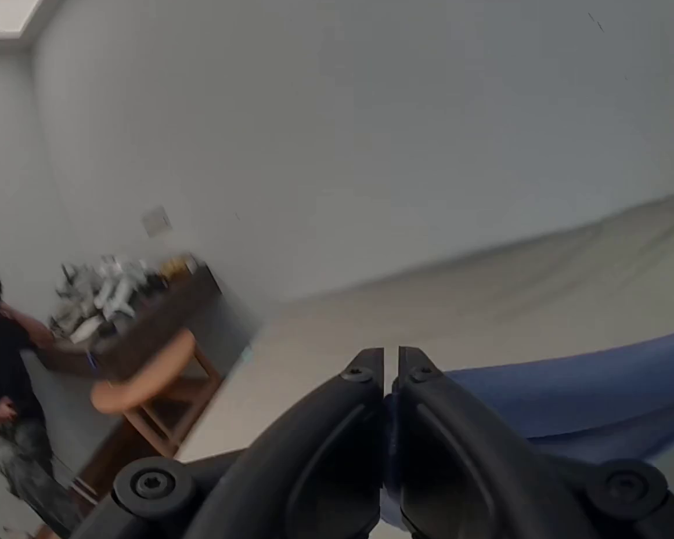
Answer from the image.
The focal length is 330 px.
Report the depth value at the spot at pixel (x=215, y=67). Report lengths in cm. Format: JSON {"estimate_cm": 91.5}
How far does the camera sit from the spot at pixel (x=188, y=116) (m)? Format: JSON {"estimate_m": 1.021}
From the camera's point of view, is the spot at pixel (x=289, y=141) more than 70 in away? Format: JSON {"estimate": false}
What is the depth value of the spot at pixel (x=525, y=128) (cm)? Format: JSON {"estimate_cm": 77.5}
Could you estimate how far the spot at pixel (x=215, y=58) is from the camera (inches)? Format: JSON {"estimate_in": 35.5}
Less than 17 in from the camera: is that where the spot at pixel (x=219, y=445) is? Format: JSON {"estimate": false}
